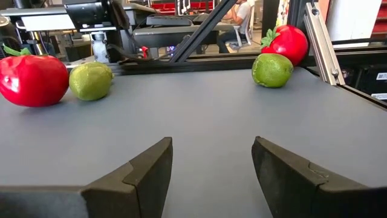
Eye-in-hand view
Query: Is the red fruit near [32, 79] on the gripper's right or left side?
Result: Left
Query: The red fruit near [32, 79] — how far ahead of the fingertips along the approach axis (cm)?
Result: About 14.5 centimeters
